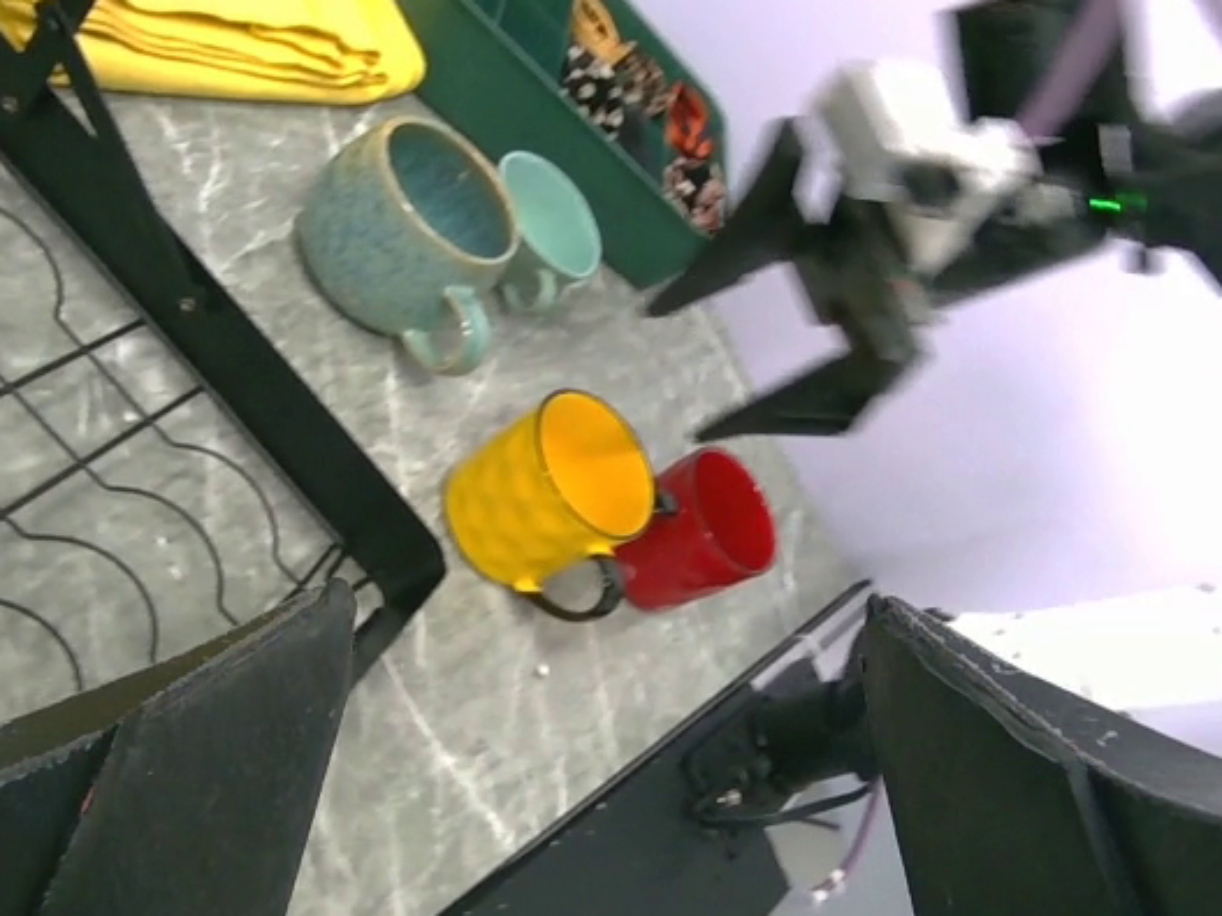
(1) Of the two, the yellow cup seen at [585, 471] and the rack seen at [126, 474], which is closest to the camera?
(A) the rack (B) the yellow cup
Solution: A
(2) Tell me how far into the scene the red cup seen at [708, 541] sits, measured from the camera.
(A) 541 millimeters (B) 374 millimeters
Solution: A
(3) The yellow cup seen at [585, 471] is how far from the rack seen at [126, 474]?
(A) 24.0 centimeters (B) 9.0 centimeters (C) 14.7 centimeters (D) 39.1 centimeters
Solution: A
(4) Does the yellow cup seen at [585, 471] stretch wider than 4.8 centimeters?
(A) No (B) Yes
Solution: B
